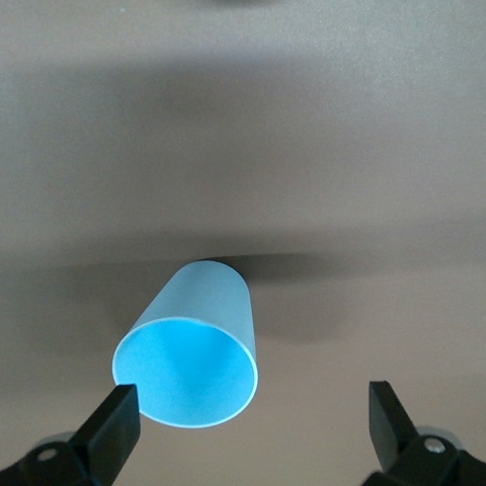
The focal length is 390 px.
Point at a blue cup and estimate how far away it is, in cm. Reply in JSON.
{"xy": [216, 379], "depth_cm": 25.0}
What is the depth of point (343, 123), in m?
0.232
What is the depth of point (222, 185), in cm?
24.9
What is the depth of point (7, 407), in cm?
32.9
